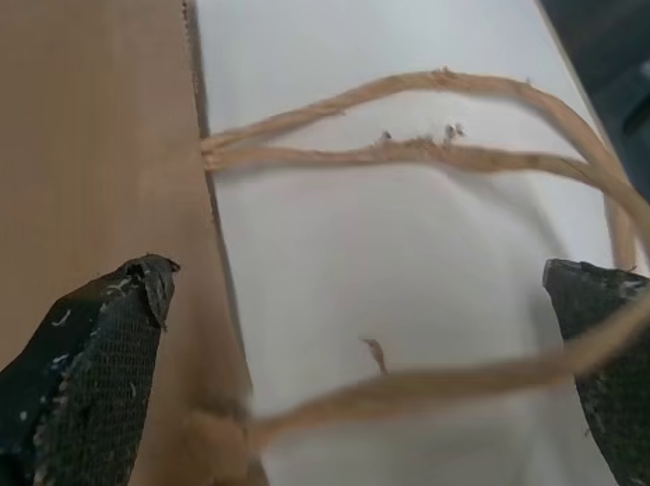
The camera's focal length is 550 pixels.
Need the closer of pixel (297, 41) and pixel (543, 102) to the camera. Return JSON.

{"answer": "pixel (543, 102)"}

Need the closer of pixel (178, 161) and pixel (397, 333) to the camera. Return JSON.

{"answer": "pixel (397, 333)"}

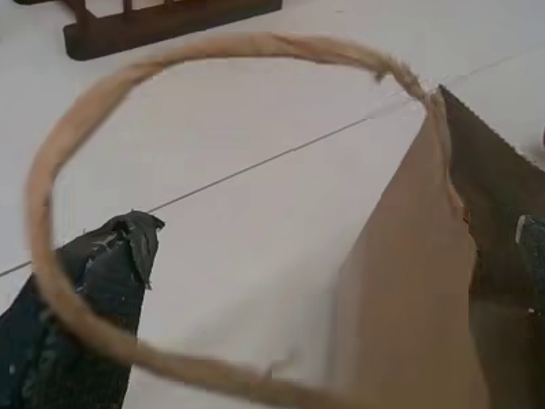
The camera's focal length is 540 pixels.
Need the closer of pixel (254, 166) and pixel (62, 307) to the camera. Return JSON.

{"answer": "pixel (62, 307)"}

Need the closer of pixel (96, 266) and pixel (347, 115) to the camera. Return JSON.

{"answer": "pixel (96, 266)"}

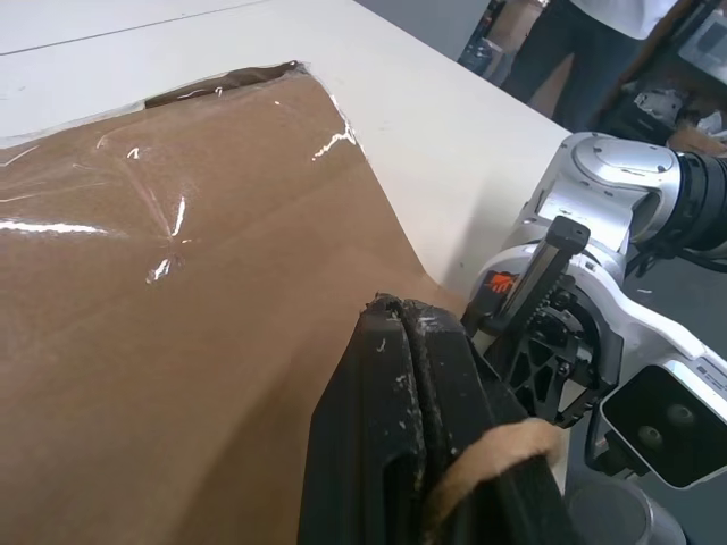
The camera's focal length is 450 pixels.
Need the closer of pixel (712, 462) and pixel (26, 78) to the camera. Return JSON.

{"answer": "pixel (712, 462)"}

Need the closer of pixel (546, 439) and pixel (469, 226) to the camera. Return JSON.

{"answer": "pixel (546, 439)"}

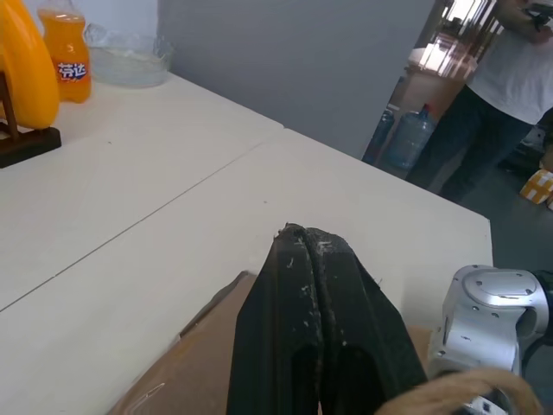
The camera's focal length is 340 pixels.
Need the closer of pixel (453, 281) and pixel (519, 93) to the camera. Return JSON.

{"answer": "pixel (453, 281)"}

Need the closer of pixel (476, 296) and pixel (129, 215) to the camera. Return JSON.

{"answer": "pixel (476, 296)"}

